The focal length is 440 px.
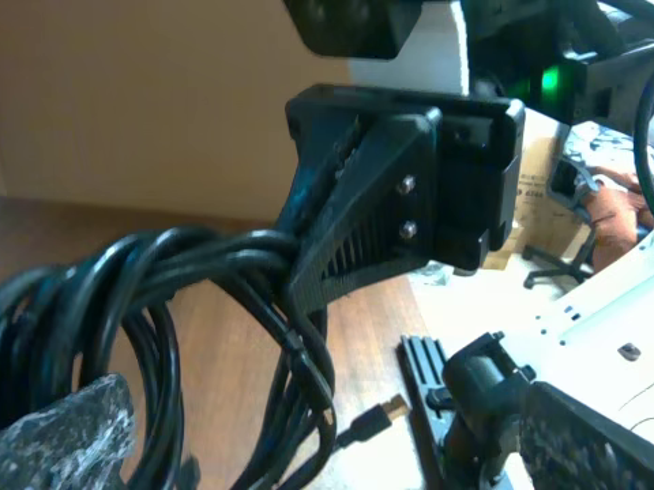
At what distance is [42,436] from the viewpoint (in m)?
0.067

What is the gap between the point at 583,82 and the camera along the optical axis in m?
0.222

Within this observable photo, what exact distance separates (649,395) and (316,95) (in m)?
1.680

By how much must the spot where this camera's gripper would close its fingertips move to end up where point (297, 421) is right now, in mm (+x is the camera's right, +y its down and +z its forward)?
(-12, 33, 72)

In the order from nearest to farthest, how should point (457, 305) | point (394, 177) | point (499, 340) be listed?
1. point (394, 177)
2. point (499, 340)
3. point (457, 305)

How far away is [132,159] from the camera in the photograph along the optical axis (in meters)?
0.848

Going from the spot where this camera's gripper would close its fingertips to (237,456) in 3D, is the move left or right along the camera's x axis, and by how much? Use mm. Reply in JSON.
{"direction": "left", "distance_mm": 94}

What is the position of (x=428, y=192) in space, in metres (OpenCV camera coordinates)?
(0.040, -0.021, 0.174)

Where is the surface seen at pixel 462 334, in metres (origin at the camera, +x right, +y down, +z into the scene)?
(0.611, 0.401, 1.979)

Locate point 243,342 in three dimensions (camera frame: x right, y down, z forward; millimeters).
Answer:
(-115, 134, 611)

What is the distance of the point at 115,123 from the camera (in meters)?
0.814

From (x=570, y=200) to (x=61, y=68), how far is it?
2.326 metres

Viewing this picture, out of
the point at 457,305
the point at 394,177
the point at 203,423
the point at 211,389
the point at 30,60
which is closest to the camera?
the point at 394,177

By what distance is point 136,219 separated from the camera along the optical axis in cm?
85.9

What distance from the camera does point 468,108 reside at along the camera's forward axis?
0.550 ft

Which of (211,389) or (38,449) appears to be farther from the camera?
(211,389)

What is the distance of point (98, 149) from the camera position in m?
0.836

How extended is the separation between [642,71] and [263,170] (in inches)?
27.82

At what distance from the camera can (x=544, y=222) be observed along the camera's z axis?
254.9 centimetres

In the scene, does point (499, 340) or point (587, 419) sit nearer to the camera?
point (587, 419)

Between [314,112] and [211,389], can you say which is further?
[211,389]

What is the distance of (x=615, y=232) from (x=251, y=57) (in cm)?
191.6

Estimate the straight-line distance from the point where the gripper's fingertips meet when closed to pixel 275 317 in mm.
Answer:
54

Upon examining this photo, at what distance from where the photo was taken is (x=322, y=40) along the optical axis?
0.547ft

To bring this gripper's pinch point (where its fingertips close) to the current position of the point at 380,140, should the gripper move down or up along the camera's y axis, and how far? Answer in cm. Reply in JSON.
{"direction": "up", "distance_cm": 7.2}

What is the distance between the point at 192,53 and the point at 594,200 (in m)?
1.998

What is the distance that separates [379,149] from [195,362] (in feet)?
1.590
